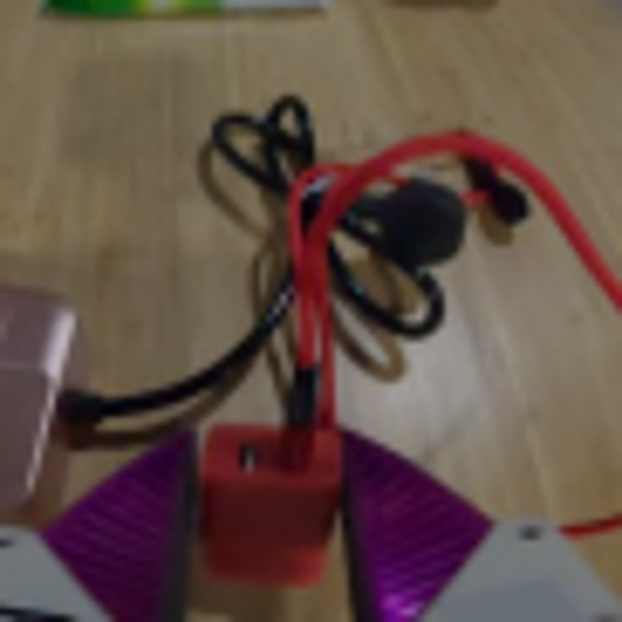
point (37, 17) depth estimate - 32.6cm
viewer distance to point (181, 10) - 34.4cm
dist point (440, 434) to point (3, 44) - 32.9cm
